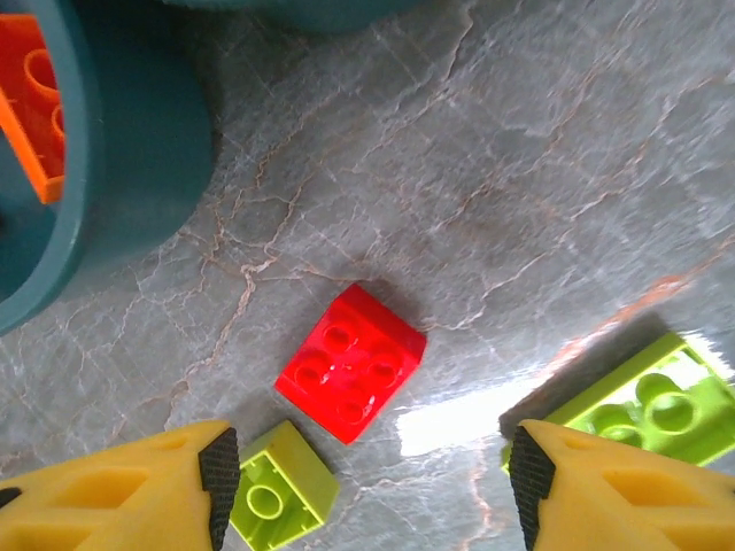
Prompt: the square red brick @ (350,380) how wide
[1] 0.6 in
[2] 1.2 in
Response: [2]

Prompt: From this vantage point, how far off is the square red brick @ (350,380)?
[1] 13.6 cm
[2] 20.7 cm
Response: [1]

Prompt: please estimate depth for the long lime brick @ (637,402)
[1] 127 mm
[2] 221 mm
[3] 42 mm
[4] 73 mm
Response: [1]

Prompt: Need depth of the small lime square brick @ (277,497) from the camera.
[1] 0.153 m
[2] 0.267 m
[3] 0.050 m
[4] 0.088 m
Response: [1]

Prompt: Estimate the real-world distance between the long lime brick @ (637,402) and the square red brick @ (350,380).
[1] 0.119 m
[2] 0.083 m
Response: [2]

